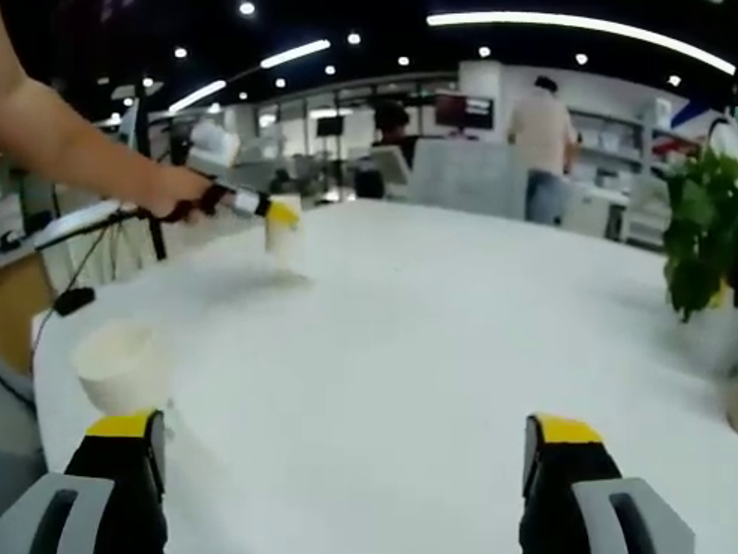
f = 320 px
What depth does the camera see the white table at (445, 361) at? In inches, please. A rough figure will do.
approx. 13 inches

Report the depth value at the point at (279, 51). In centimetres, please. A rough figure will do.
approx. 404 centimetres

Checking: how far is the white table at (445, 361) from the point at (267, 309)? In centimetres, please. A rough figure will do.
approx. 26 centimetres

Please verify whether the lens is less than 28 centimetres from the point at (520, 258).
nope

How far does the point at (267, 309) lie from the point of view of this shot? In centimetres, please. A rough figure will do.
approx. 45 centimetres

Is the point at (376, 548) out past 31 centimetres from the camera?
nope

